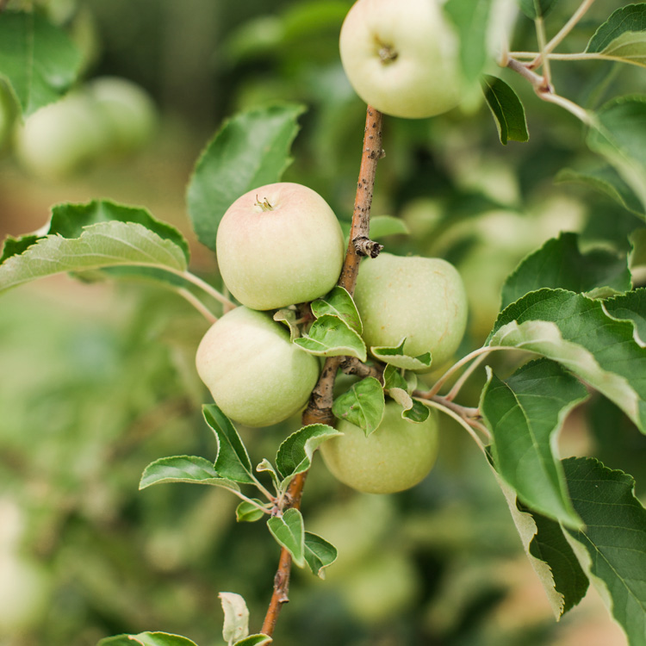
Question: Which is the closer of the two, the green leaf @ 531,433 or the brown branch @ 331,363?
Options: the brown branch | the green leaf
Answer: the green leaf

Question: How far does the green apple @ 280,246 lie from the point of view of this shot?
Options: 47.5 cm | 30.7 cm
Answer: 47.5 cm

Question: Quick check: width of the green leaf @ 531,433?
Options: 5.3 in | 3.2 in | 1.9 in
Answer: 1.9 in

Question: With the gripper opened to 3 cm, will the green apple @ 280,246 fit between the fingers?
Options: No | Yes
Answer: No

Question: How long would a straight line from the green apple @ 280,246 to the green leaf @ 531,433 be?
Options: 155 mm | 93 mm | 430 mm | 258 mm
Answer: 155 mm

